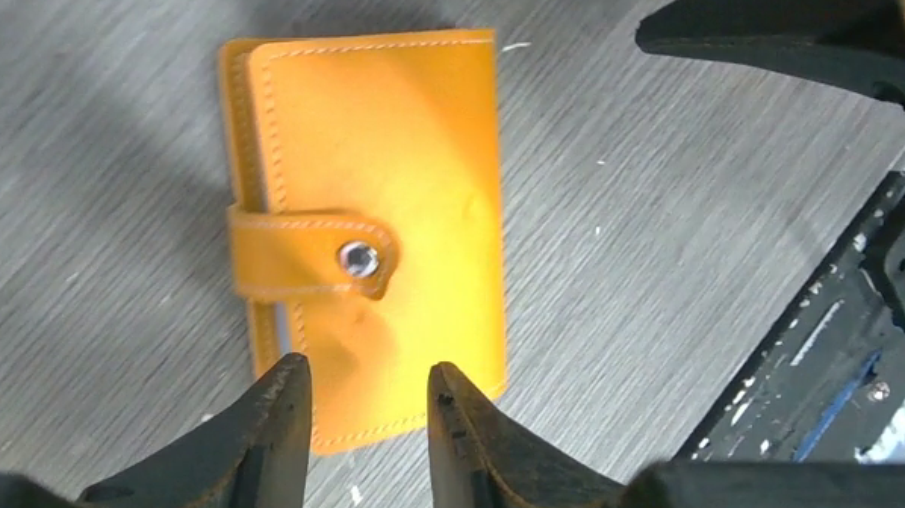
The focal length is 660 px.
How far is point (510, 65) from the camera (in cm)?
20.0
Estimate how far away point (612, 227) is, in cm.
23.1
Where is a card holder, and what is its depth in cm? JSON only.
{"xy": [360, 114], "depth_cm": 15.5}
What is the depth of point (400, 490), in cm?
22.0
